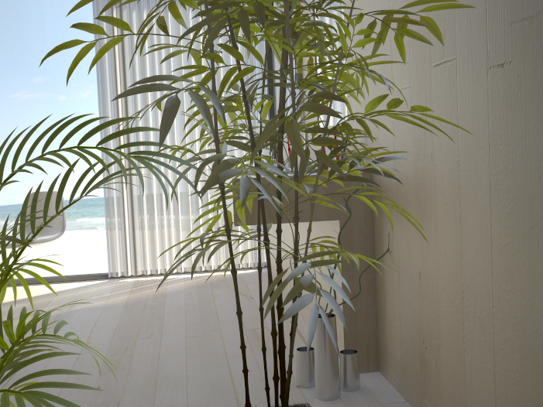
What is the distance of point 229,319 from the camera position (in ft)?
11.9

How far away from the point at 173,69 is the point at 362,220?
2770 mm

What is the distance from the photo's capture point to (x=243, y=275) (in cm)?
495

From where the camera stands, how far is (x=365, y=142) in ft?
8.74

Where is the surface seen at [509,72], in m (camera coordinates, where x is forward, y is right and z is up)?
(1.46, 0.52, 0.28)

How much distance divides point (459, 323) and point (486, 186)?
1.37 ft

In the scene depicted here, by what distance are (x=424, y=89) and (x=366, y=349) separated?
1111 mm

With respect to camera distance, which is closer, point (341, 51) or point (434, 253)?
point (341, 51)

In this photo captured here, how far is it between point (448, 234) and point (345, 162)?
0.54m

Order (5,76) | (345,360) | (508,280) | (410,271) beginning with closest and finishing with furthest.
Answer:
(508,280) → (410,271) → (345,360) → (5,76)

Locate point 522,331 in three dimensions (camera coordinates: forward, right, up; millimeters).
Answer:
(1468, 546, -279)

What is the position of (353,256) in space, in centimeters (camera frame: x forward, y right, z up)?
(157, 19, -12)

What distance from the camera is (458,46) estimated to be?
1.73 meters

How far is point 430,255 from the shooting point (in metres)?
2.01

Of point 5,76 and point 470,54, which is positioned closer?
point 470,54

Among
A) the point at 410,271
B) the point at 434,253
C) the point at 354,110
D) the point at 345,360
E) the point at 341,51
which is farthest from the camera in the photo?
the point at 354,110

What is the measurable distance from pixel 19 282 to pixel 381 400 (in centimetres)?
340

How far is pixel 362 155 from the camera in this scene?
138cm

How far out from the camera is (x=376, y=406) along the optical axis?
2.29m

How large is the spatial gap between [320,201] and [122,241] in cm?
389

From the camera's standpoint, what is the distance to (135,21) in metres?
4.87

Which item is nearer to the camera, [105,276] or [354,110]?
[354,110]

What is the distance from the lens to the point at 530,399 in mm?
1446
